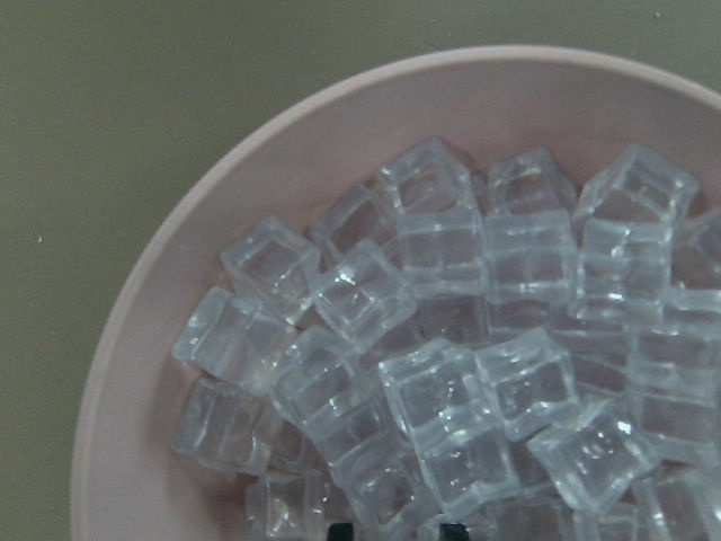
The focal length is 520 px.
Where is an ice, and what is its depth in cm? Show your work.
Location: (274, 262)
Edge pixels: (236, 240), (309, 292)
Apparent size = sqrt((309 - 236)^2 + (292 - 240)^2) = 90 px
Real size: about 2.6 cm
Depth = focal length * real size / apparent size = 520 * 2.6 / 90 = 15.0 cm
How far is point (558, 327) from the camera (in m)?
0.153
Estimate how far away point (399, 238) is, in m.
0.159
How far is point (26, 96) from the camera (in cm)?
22.9
